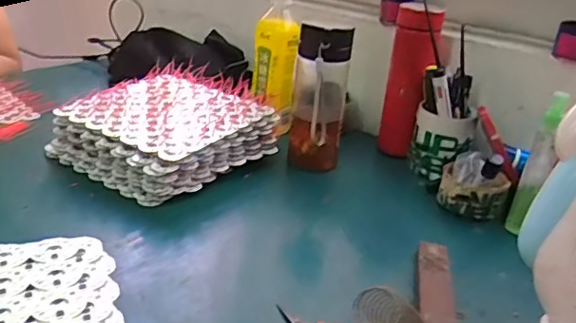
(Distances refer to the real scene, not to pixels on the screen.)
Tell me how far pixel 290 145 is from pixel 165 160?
19.5 cm

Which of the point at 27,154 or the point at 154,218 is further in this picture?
the point at 27,154

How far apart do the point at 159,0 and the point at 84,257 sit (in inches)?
31.40

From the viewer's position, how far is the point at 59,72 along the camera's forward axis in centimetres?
109.3

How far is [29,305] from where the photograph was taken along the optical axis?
31.8cm

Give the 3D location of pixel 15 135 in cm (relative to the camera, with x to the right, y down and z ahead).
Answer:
(-37.8, -3.6, 75.2)

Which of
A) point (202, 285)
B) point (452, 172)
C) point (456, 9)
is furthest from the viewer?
point (456, 9)

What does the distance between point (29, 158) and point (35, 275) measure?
0.394 meters

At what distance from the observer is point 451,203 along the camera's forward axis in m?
0.657

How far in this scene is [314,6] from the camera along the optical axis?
0.900 metres

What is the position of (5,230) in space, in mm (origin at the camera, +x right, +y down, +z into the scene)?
(-288, 70, 551)

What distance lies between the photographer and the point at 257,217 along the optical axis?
2.348ft

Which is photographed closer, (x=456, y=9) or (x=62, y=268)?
(x=62, y=268)

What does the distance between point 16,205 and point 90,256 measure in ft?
0.901

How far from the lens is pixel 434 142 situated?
0.716m

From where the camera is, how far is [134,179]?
63.2 cm

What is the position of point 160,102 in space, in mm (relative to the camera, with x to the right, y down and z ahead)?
(-173, -81, 735)

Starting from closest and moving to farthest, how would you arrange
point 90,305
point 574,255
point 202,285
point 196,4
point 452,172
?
point 90,305 → point 574,255 → point 202,285 → point 452,172 → point 196,4

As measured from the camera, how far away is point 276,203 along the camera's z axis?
0.743 metres

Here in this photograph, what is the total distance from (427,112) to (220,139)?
0.898 ft

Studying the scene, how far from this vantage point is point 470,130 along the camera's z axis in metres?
0.728

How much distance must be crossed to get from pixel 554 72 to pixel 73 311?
598 millimetres

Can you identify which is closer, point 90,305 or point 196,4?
point 90,305
